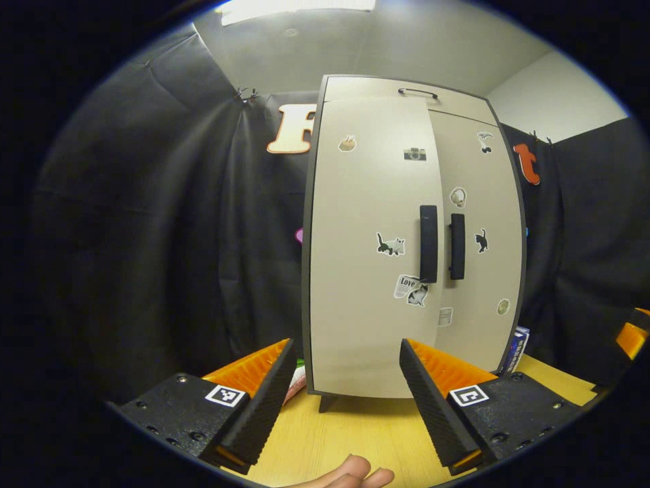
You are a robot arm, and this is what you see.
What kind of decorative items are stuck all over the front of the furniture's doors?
Stickers
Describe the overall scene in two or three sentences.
A pale two-door cabinet with dark handles and assorted stickers stands on a light wooden surface, with black curtains behind it. Two black and orange gripper jaws reach in from the bottom, and a few fingertips show at the lower edge. Large decorative letters hang on the dark backdrop on either side.
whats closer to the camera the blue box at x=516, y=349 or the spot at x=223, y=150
Depth-wise, of the blue box at x=516, y=349 and the spot at x=223, y=150, the nearer is the blue box at x=516, y=349.
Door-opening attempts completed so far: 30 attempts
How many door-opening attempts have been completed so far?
30 attempts
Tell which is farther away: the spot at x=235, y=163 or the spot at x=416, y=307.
Of the spot at x=235, y=163 and the spot at x=416, y=307, the one with the larger depth is the spot at x=235, y=163.
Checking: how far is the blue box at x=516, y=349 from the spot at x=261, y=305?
The estimated distance from the spot at x=261, y=305 to the blue box at x=516, y=349 is 33.3 inches.
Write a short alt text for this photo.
A gripper faces a closed, light-coloured cabinet in front of black curtains.
